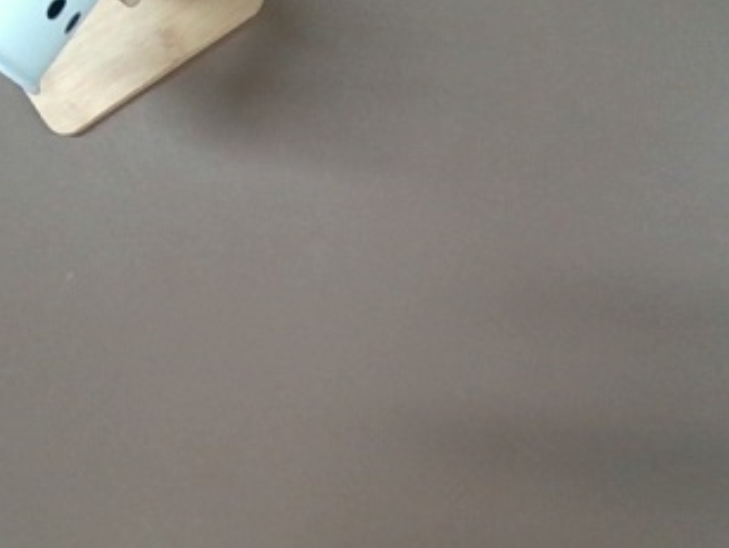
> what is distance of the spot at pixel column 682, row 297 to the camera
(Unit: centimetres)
It's about 59.5 centimetres away.
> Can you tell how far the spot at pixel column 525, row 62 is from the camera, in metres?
The camera is 0.585 metres from the spot at pixel column 525, row 62.
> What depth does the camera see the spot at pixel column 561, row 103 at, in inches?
It's about 23.1 inches away.
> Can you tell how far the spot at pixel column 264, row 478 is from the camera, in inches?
Somewhere near 24.3 inches.
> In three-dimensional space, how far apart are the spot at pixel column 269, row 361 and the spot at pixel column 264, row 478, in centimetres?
That's roughly 8.1 centimetres.
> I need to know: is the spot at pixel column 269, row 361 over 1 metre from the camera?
no
